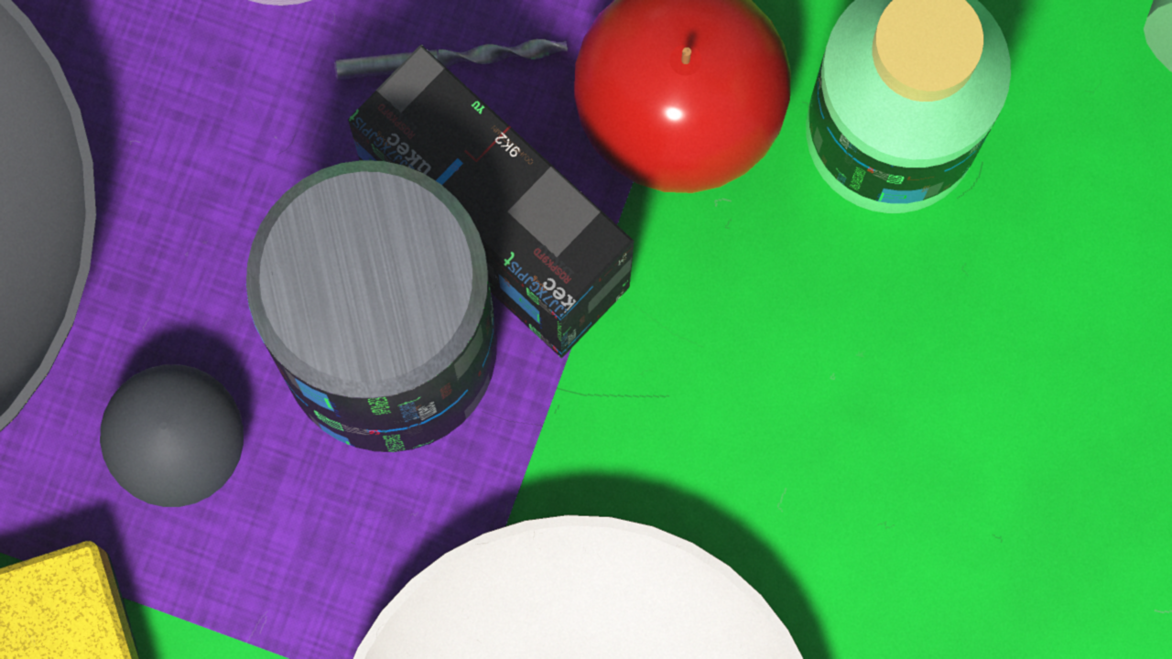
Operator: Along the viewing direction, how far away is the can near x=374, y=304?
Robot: 91.8 centimetres.
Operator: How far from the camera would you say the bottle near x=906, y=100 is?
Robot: 95.7 centimetres.
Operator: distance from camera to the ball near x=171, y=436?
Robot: 99.2 centimetres.
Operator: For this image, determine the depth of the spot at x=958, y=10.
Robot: 94.5 centimetres.
